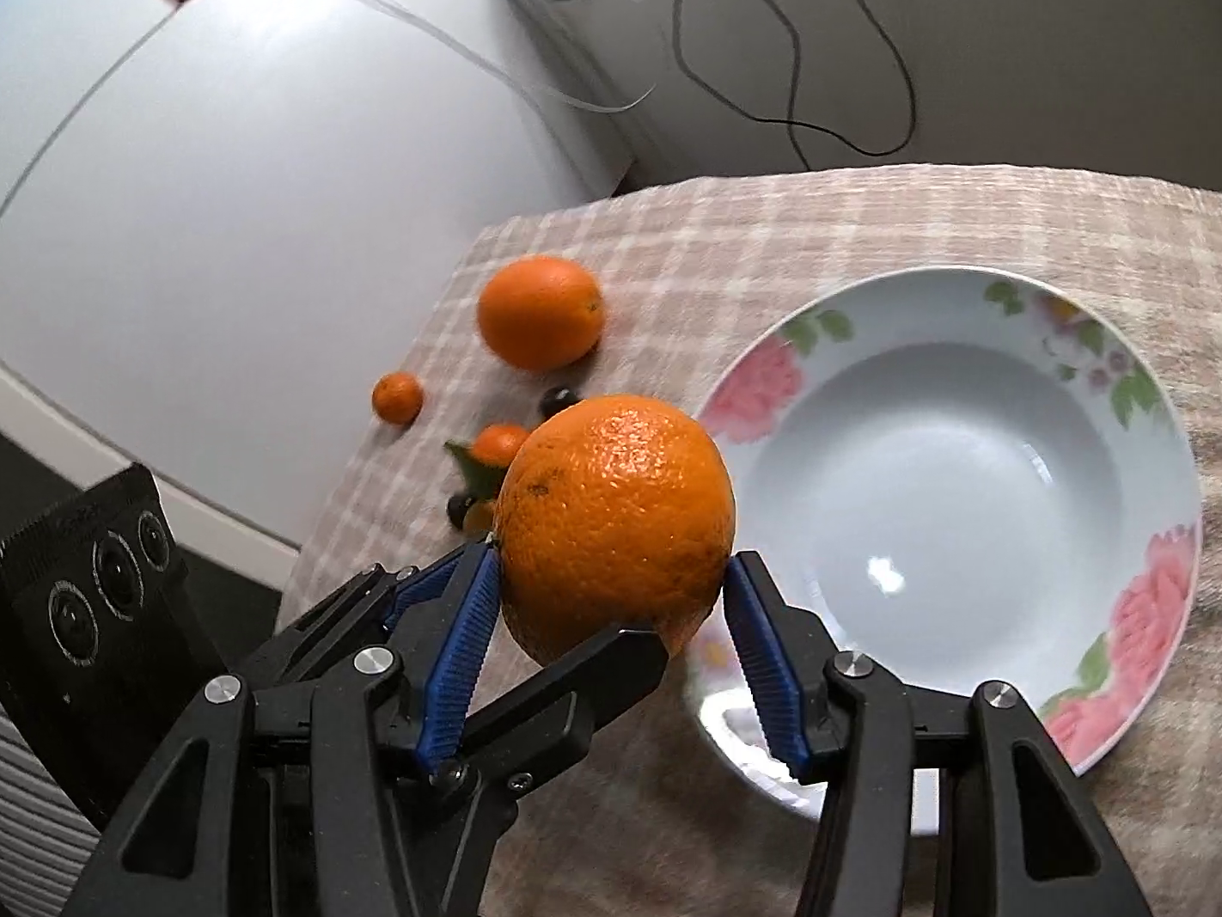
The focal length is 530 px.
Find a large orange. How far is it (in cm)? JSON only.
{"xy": [614, 517], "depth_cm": 10.9}
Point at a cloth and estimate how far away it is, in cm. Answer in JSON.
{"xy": [648, 874], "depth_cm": 13.4}
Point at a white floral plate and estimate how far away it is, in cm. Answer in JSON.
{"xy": [958, 467], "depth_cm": 14.9}
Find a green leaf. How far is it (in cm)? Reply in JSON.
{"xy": [834, 323], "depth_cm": 17.9}
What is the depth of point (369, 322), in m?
0.437
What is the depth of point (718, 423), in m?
0.186
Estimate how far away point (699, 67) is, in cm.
46.8
